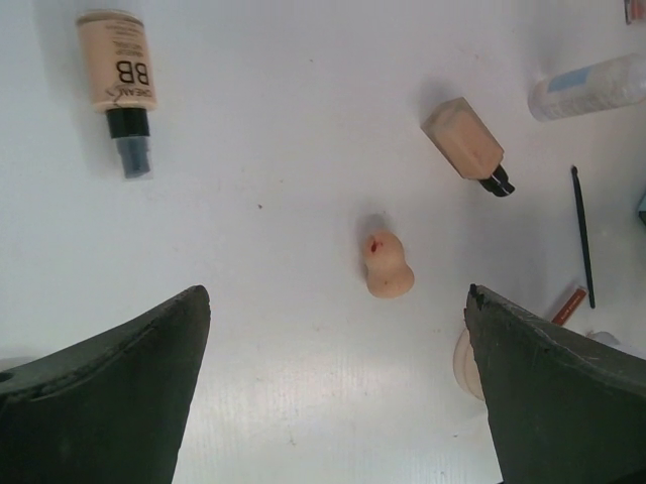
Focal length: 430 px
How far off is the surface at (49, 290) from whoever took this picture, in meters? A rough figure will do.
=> About 0.28 m
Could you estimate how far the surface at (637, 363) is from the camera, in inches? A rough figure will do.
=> About 3 in
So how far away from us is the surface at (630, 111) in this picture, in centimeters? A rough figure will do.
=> About 48 cm
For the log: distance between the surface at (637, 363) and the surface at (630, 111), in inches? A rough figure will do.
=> About 21 in
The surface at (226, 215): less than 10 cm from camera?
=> No
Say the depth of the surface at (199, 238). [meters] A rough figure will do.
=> About 0.31 m
